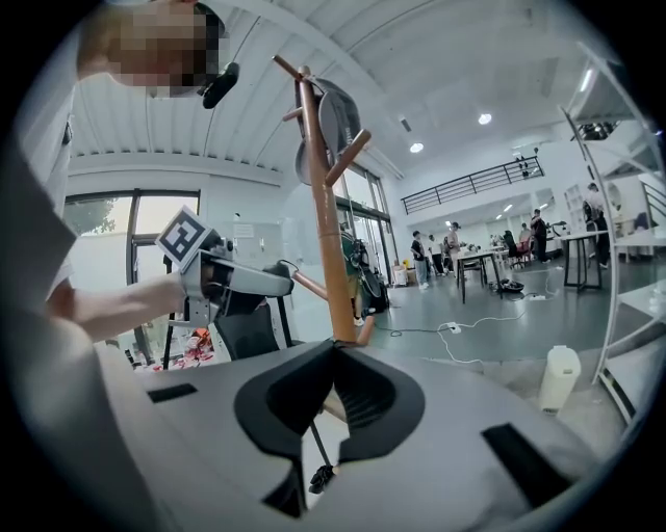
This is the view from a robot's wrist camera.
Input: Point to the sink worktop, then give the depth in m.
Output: Can't see any sink worktop.
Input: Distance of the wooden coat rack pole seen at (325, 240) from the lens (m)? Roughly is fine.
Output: About 0.2 m.
